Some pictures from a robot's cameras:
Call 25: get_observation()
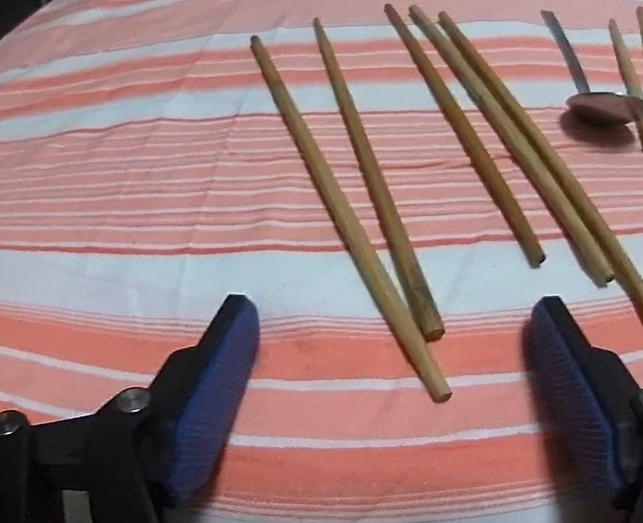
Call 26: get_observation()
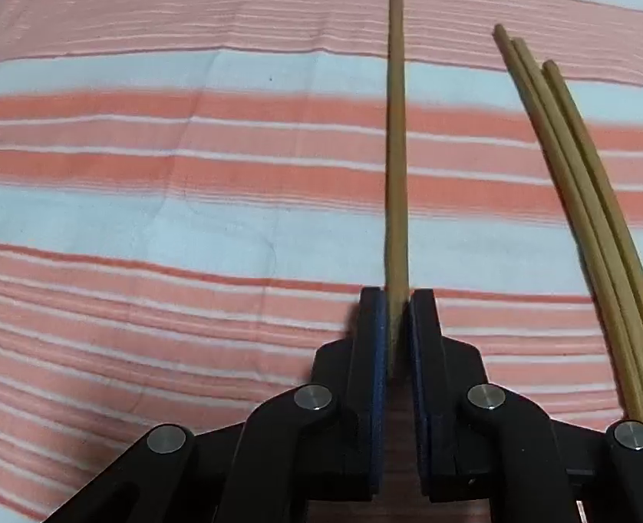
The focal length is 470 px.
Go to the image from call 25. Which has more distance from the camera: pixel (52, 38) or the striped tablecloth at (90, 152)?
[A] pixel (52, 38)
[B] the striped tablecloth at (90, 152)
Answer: A
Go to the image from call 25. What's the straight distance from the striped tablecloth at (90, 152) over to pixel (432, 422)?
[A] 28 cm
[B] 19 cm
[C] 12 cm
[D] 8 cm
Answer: B
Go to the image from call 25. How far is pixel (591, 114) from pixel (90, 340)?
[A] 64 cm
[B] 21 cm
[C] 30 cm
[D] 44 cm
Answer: B
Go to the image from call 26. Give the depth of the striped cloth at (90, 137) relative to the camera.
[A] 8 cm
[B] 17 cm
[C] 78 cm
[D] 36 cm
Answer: B
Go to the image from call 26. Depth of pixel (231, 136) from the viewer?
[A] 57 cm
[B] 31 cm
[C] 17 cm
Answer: C
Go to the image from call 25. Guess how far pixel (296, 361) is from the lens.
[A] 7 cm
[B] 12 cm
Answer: B
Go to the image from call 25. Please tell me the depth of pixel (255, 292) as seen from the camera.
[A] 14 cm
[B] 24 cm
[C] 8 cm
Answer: A
